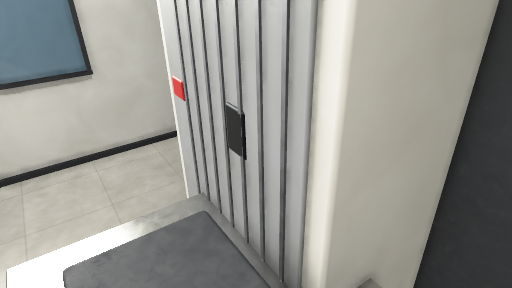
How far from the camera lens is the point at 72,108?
2.790 meters

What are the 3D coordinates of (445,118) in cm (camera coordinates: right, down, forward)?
(46.6, -6.3, 81.3)

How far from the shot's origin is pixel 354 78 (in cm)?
56.1

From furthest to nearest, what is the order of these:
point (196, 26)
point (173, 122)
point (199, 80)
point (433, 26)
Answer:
point (173, 122)
point (199, 80)
point (196, 26)
point (433, 26)

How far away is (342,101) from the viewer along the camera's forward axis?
1.878 feet

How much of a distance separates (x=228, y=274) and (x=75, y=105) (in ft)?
8.646

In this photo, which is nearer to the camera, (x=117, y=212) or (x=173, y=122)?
(x=117, y=212)

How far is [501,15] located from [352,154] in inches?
19.28

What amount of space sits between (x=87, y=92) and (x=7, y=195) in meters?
1.003

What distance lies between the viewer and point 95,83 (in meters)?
2.816

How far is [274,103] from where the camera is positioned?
2.349ft

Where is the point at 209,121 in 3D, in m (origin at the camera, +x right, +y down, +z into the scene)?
(-0.145, -0.070, 1.030)

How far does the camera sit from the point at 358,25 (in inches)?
20.38

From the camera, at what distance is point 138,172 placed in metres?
2.808

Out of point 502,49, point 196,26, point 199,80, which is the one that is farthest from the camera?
point 199,80

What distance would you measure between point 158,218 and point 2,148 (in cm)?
220.8

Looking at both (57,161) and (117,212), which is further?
(57,161)

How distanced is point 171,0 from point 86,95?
214.2cm

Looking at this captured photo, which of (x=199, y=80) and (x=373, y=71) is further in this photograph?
(x=199, y=80)

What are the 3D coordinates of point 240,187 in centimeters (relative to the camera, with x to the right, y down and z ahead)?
(-4.7, 13.1, 99.4)

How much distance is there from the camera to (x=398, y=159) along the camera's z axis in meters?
0.759

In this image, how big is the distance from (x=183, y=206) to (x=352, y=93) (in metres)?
0.854

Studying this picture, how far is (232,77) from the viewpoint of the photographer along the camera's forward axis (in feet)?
2.755
